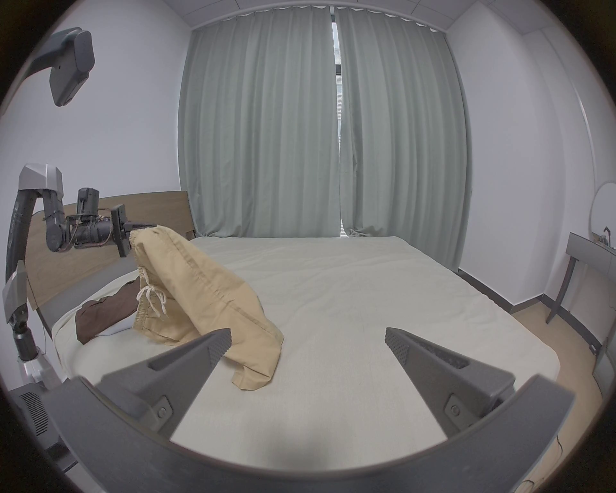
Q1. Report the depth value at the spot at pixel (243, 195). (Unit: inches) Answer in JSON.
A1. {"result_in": 54.5}

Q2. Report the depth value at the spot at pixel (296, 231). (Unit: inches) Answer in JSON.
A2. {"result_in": 59.1}

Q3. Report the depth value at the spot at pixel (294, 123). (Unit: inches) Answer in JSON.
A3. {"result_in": 46.7}

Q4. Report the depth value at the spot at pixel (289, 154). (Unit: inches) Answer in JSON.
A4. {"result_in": 50.0}

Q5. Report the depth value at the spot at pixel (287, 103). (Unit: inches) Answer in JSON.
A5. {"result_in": 44.1}

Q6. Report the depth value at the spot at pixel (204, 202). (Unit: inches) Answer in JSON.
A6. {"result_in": 55.2}

